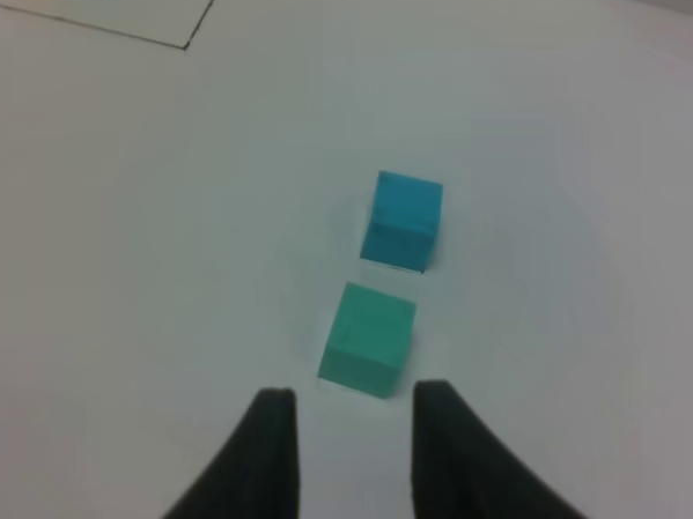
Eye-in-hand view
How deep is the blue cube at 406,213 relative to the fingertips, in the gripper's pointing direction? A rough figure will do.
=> 286 mm from the fingertips.
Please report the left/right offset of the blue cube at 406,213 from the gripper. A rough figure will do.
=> 47 mm to the right.
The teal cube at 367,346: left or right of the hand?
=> Right.
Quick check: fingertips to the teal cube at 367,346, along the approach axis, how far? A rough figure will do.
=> 210 mm in the pointing direction.
